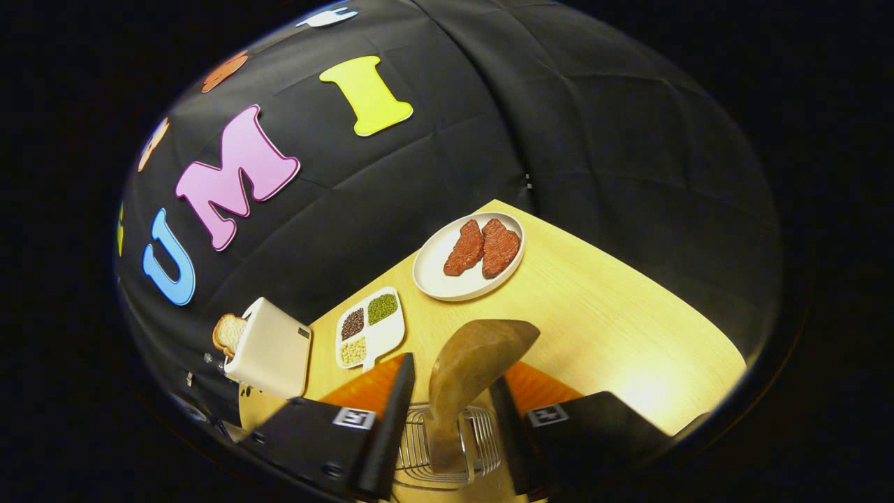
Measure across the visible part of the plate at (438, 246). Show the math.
Real span ≈ 20.0 cm
Edge pixels: (415, 284), (523, 230)
Apparent span = √((523 − 415)² + (284 − 230)²) = 121 px
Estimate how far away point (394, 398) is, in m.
0.083
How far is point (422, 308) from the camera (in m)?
0.344
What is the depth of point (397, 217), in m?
0.574
